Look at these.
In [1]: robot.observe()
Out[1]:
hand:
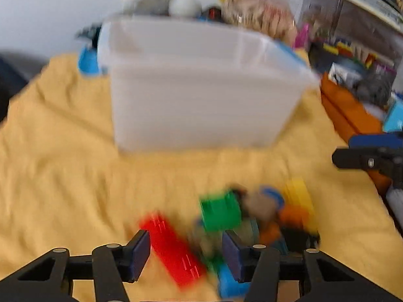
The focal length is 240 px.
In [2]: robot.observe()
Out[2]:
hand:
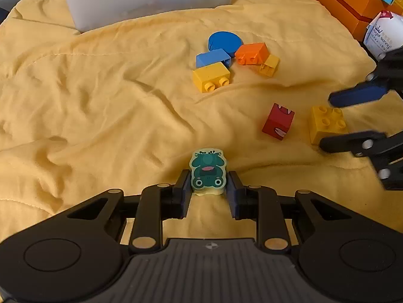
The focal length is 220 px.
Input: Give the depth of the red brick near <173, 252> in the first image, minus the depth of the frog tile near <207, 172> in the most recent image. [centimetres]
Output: 5.2
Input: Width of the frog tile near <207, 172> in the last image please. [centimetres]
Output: 2.3
